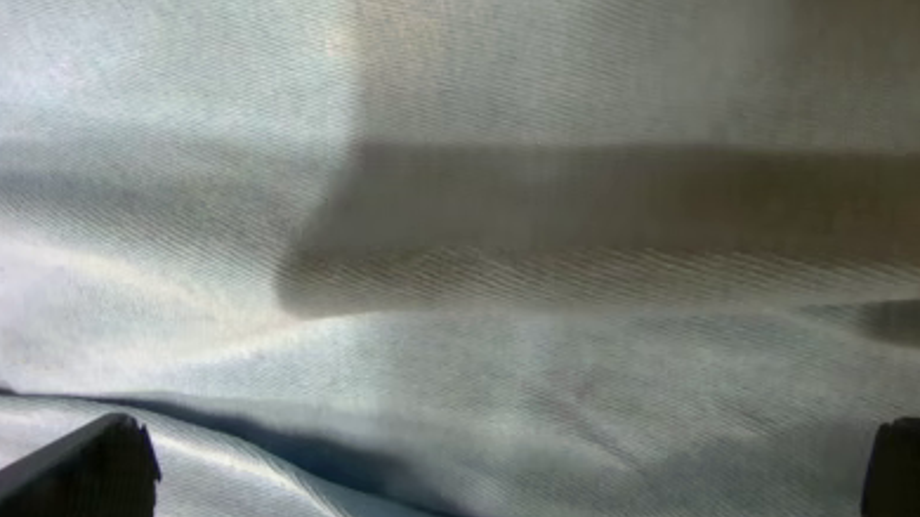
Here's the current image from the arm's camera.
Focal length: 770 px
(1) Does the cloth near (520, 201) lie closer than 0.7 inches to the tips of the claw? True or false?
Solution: false
